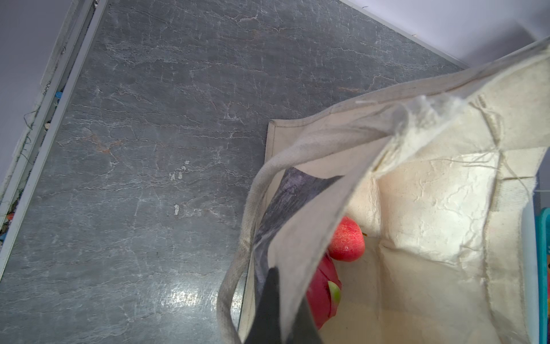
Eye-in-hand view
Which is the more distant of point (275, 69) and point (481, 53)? Point (481, 53)
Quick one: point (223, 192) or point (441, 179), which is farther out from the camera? Point (223, 192)
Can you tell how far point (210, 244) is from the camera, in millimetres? About 297 millimetres
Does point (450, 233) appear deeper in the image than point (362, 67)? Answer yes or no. No
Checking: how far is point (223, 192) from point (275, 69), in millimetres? About 233 millimetres
